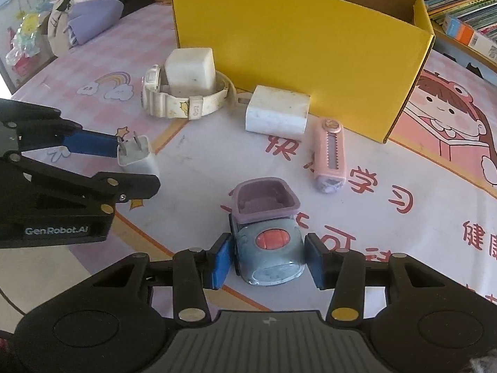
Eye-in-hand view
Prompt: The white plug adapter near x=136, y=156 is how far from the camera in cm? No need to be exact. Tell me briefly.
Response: The white plug adapter near x=136, y=156 appears at a camera distance of 17 centimetres.

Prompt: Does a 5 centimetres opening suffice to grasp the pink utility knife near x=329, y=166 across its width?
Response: Yes

